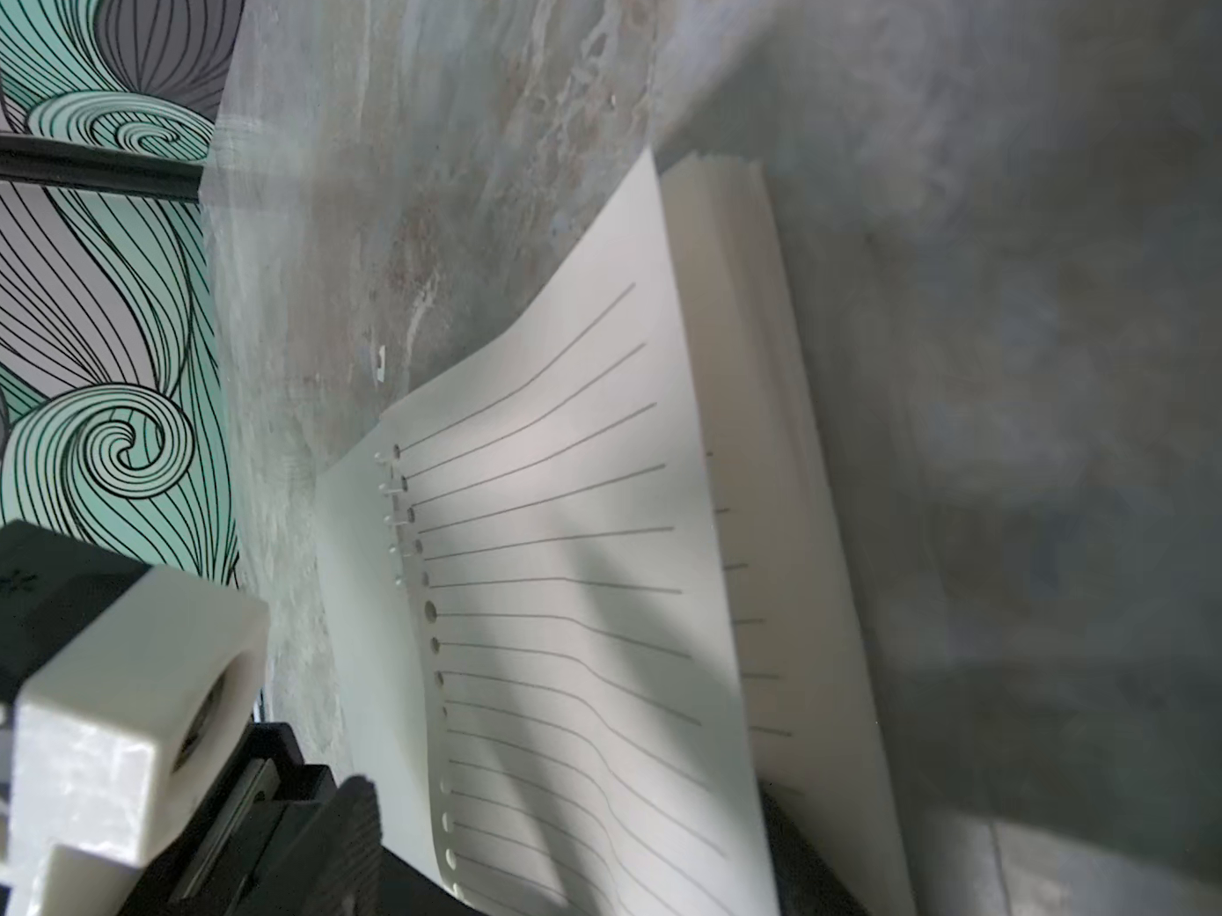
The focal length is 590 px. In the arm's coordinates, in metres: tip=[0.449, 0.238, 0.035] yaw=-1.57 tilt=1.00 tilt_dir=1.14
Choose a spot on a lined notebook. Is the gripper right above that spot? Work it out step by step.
Lined notebook: at (590, 617)
Spot straight below the gripper: (655, 758)
Offset right in the picture ~ -0.019 m
Offset up in the picture ~ 0.020 m
Picture right, in the arm's axes = (cos(yaw), sin(yaw)) = (cos(-1.57), sin(-1.57)) = (0.001, -1.000)
Picture up, in the arm's axes = (-sin(yaw), cos(yaw)) = (1.000, 0.001)
Move = offset right * picture right + offset up * picture up = -0.019 * (0.001, -1.000) + 0.020 * (1.000, 0.001) = (0.020, 0.019) m
New position = tip + move = (0.449, 0.238) + (0.020, 0.019) = (0.469, 0.257) m
Length of the move = sqrt(0.020**2 + 0.019**2) = 0.028 m
Lined up (within 0.02 m)? 0.028 >= 0.02, so no
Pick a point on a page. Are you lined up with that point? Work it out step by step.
Page: at (596, 825)
Spot straight below the gripper: (655, 758)
Offset right in the picture ~ -0.021 m
Offset up in the picture ~ -0.027 m
Picture right, in the arm's axes = (cos(yaw), sin(yaw)) = (cos(-1.57), sin(-1.57)) = (0.001, -1.000)
Picture up, in the arm's axes = (-sin(yaw), cos(yaw)) = (1.000, 0.001)
Move = offset right * picture right + offset up * picture up = -0.021 * (0.001, -1.000) + (-0.027) * (1.000, 0.001) = (-0.027, 0.021) m
New position = tip + move = (0.449, 0.238) + (-0.027, 0.021) = (0.422, 0.259) m
Length of the move = sqrt((-0.027)**2 + 0.021**2) = 0.034 m
Lined up (within 0.02 m)? 0.034 >= 0.02, so no
